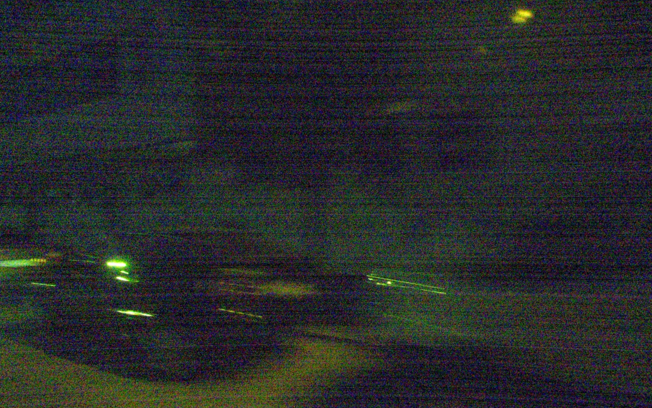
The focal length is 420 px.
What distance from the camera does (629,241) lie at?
1.96 meters

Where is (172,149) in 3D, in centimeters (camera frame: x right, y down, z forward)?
(-433, -148, 1199)

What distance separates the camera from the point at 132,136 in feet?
41.7

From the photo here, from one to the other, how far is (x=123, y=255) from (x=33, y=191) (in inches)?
631

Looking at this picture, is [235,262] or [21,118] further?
[21,118]

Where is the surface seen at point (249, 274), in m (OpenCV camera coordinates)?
(-0.72, 0.64, 3.91)

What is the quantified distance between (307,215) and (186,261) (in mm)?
6385

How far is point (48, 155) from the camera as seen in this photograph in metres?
15.5

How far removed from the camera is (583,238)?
6.88 ft

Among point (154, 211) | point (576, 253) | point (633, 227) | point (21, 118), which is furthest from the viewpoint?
point (21, 118)

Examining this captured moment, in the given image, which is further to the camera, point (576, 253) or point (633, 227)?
point (576, 253)

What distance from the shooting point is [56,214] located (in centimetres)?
1708

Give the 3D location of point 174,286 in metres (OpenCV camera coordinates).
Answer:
(-1.44, 0.76, 3.98)

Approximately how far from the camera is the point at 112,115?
13.3 metres

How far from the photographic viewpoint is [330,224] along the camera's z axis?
9985 millimetres

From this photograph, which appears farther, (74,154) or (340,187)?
(74,154)

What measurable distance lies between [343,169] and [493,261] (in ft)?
25.2

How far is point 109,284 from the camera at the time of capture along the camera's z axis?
4.49 meters

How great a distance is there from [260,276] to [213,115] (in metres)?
4.50

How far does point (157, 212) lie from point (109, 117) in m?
3.20

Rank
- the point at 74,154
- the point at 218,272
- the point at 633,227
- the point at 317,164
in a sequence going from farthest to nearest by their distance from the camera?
the point at 74,154 > the point at 317,164 > the point at 218,272 > the point at 633,227

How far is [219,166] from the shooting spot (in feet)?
39.7

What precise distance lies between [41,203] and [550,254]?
66.9 feet
